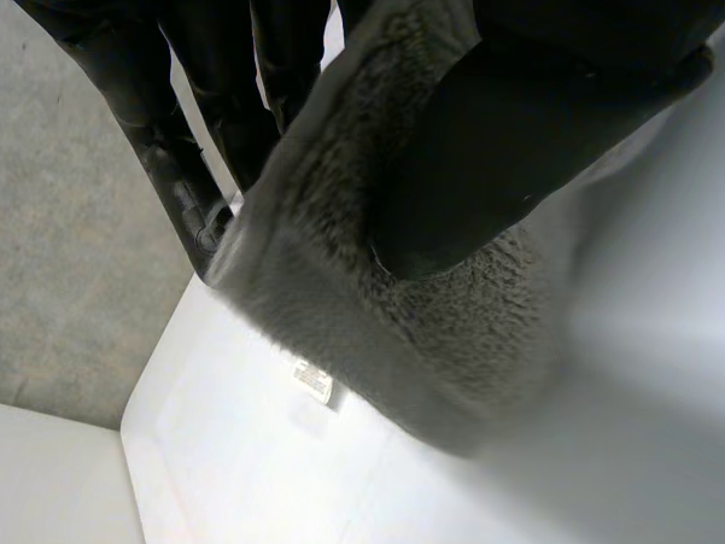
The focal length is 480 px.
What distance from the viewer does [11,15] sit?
0.57 m

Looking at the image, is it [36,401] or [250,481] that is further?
[36,401]

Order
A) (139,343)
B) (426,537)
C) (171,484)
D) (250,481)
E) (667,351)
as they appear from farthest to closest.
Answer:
(139,343) → (171,484) → (250,481) → (426,537) → (667,351)

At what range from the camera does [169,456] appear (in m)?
0.52

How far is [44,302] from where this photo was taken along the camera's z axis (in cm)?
63.6

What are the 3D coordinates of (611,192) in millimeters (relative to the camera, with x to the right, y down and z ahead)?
(118, -38, 224)

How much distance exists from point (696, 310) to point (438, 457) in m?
0.14

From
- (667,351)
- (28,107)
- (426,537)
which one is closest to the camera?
(667,351)

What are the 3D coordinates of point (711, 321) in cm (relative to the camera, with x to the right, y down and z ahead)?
(12.9, 1.8, 17.4)

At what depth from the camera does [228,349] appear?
50.9cm

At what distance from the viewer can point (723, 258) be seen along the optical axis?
179 millimetres

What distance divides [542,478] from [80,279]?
660 mm

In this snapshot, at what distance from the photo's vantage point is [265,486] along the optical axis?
35.5 centimetres

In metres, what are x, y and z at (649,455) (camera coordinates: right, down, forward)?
(0.106, 0.068, 0.173)

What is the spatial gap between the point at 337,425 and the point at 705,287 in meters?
0.23

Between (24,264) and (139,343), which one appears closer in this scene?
(24,264)

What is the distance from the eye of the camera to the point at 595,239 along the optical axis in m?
0.22

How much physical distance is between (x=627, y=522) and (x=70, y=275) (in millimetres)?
697

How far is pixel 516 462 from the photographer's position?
0.690ft

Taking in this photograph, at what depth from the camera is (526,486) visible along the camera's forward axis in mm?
203

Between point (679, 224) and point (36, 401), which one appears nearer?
point (679, 224)

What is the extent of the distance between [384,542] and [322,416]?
10.0 centimetres

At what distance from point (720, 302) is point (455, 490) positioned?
0.14 meters
